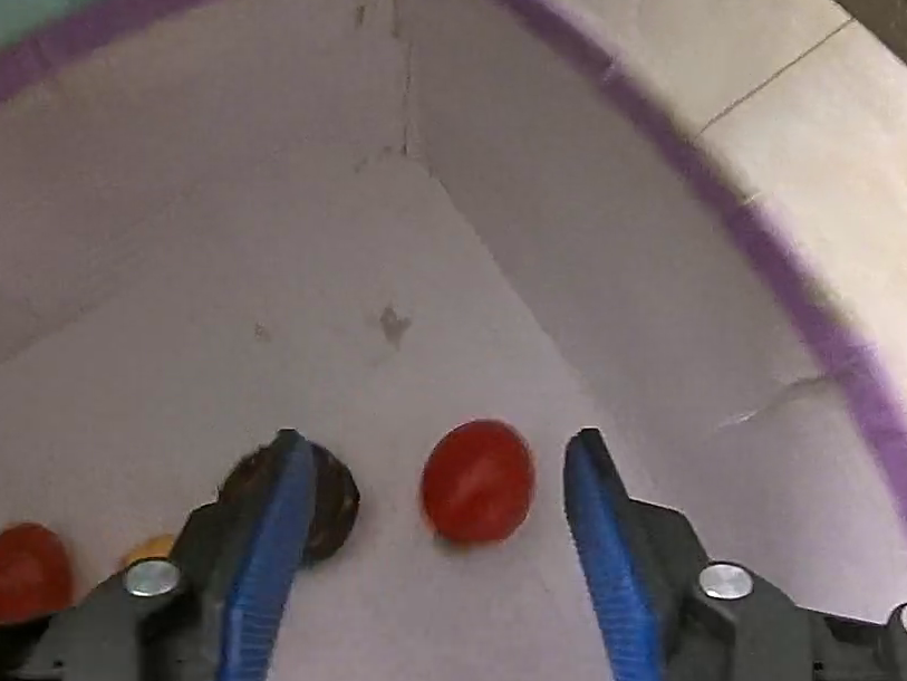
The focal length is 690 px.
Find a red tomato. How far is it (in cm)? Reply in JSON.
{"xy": [479, 473], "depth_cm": 18.8}
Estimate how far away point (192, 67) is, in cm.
17.6
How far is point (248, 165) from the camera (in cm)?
22.3
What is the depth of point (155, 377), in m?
0.225
